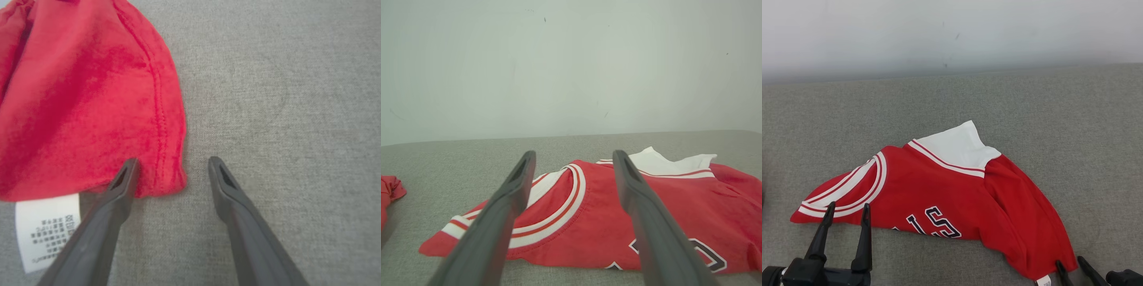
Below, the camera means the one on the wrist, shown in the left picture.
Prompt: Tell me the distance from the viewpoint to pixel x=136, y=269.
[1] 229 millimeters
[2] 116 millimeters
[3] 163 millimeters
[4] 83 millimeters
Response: [4]

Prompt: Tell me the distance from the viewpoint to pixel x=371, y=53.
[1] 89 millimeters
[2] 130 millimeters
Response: [2]

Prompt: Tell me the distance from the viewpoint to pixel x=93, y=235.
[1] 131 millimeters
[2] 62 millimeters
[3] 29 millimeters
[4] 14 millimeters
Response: [2]

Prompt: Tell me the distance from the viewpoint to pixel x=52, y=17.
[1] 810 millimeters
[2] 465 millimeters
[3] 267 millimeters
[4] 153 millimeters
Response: [4]

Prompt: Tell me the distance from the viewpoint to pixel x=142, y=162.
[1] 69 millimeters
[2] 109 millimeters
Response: [2]

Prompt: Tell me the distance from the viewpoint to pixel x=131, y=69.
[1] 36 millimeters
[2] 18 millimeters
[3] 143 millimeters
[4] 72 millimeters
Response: [3]

